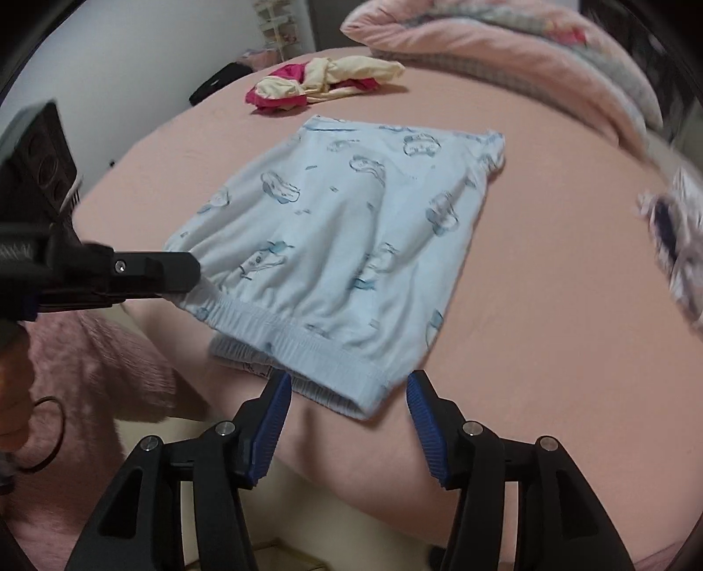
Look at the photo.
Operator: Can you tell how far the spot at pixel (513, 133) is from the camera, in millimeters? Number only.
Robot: 273
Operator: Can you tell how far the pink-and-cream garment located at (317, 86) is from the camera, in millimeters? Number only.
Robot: 374
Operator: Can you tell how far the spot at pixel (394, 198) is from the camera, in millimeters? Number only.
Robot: 186
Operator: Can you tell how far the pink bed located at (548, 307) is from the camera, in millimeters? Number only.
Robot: 141
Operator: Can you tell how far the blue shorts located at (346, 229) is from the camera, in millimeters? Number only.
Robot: 166
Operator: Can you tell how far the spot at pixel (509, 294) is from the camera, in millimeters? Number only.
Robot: 150
